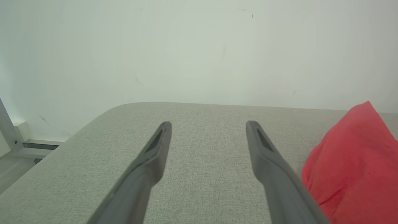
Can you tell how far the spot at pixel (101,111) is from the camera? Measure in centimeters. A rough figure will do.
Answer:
78 centimeters
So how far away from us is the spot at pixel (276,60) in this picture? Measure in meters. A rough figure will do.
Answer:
0.65 meters
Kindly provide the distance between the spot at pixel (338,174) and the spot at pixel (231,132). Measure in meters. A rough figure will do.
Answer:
0.20 meters
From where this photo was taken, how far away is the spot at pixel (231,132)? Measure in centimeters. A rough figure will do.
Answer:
38 centimeters
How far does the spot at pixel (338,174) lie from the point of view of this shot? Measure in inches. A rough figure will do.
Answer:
8 inches
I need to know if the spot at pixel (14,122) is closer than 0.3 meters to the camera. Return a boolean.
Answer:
false
